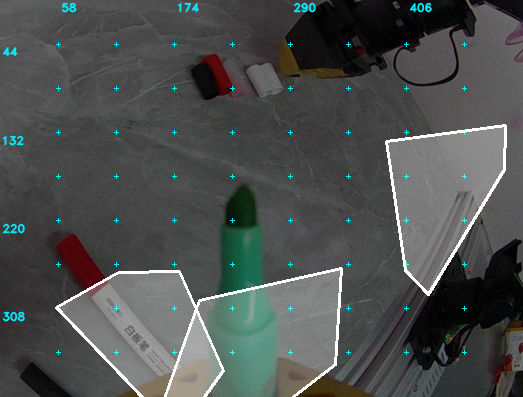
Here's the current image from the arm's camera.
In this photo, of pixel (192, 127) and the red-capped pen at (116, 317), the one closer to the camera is the red-capped pen at (116, 317).
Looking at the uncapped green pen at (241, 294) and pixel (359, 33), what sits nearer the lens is the uncapped green pen at (241, 294).
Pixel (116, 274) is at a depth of 19.3 centimetres.
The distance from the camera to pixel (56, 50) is 20.7 centimetres.
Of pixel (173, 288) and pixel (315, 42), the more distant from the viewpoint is pixel (315, 42).
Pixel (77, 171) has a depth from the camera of 19.7 centimetres.
